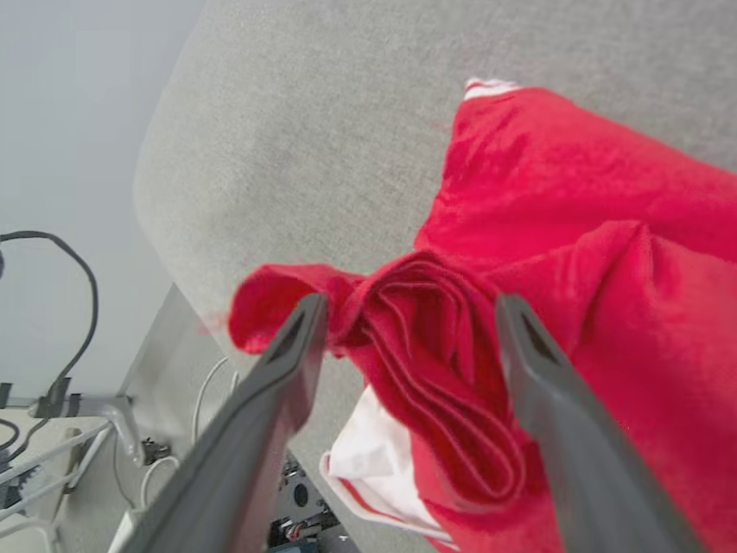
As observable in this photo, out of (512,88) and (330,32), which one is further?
(330,32)

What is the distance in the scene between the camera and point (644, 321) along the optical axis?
109 mm

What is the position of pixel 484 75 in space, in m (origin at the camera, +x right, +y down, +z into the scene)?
(0.054, -0.094, 0.193)

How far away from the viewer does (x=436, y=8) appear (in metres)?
0.225

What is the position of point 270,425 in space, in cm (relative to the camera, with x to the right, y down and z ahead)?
(-1.7, 2.6, 7.3)

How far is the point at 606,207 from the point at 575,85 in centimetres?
6.6

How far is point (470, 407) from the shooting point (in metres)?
0.113

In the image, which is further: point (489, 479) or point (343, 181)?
point (343, 181)

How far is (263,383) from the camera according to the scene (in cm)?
8.0

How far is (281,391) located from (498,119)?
116 mm

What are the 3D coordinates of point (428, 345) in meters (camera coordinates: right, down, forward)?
(0.018, 0.020, 0.121)

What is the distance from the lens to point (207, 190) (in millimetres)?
360

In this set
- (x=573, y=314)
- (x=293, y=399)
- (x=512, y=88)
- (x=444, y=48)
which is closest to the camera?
(x=293, y=399)

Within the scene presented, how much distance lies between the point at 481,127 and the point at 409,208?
6.8 centimetres

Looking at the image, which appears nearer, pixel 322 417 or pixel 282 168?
pixel 322 417

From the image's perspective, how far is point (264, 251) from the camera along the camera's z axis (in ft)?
0.958

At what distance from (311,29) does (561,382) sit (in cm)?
31.3

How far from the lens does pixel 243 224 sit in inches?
12.40

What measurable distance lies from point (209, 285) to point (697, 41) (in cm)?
32.2

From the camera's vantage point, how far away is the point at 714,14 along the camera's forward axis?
0.133 metres

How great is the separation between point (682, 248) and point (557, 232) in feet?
0.121

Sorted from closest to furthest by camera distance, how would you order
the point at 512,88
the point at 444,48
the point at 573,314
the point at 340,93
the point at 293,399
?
the point at 293,399 < the point at 573,314 < the point at 512,88 < the point at 444,48 < the point at 340,93

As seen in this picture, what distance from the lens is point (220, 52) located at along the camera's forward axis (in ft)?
1.346
